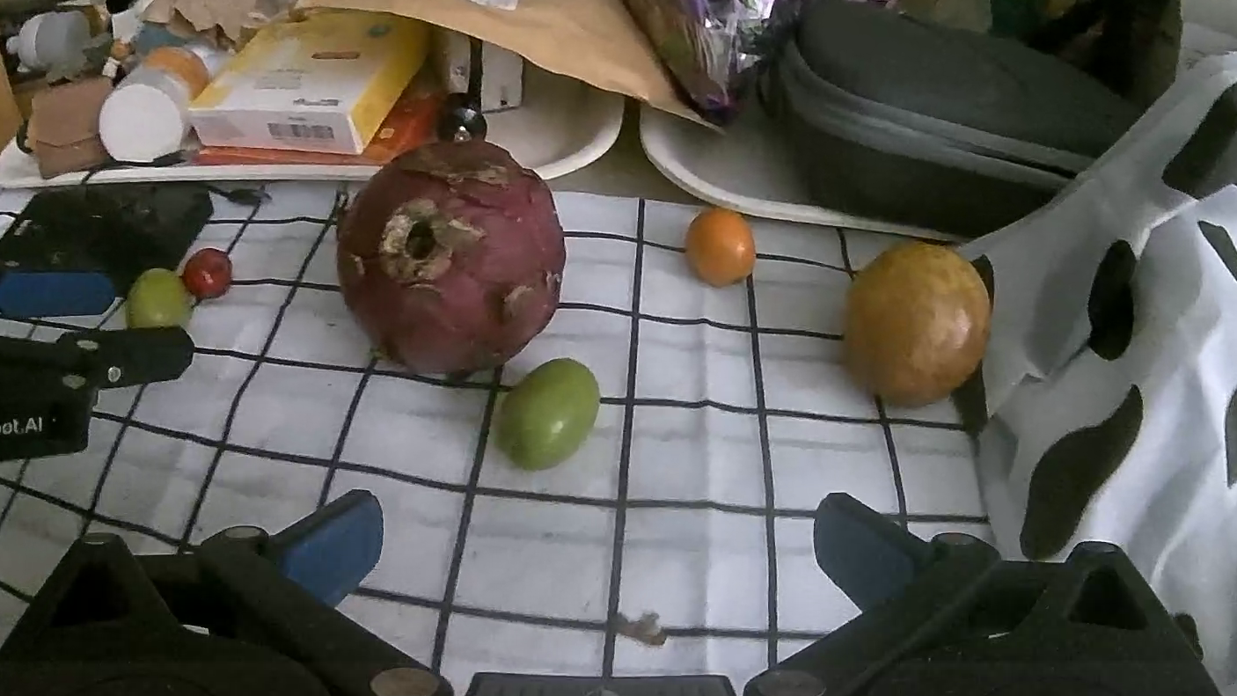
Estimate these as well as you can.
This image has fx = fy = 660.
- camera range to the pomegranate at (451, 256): 180 millimeters
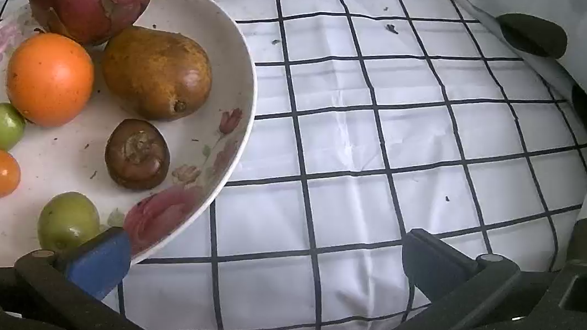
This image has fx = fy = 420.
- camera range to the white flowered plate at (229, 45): 223 millimeters
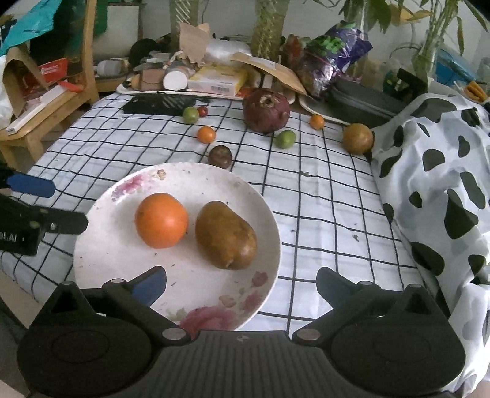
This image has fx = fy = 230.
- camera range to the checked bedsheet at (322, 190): 294 millimeters
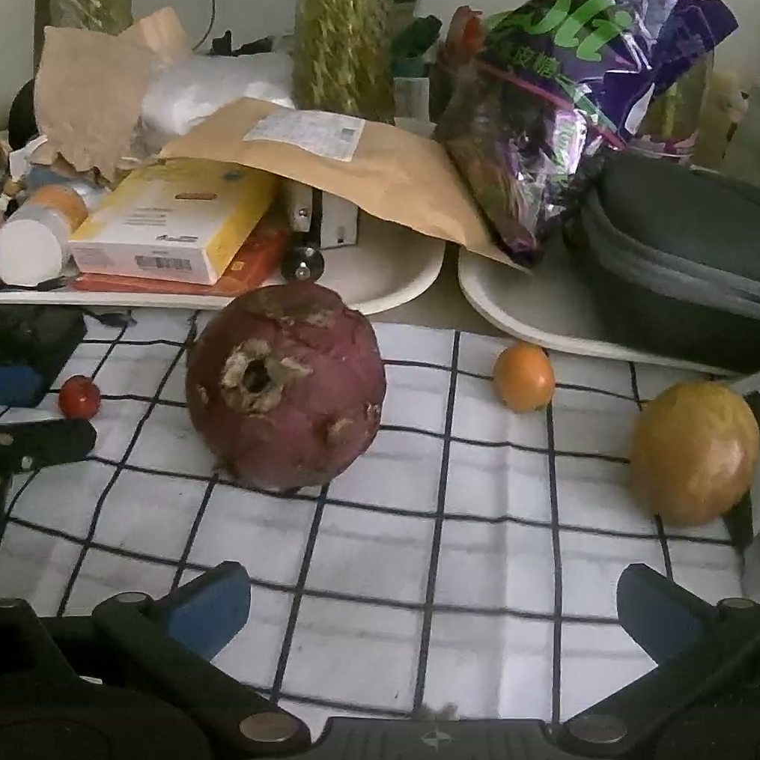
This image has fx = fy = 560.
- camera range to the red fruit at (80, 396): 224 millimeters
